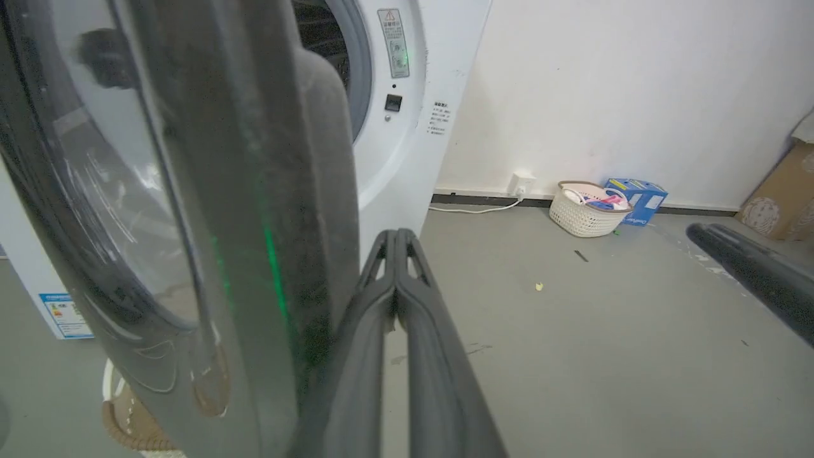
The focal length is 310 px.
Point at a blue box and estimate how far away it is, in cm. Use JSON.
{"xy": [636, 197], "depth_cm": 138.7}
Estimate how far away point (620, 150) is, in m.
1.340
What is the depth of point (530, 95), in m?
1.084
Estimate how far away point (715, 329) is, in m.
0.932
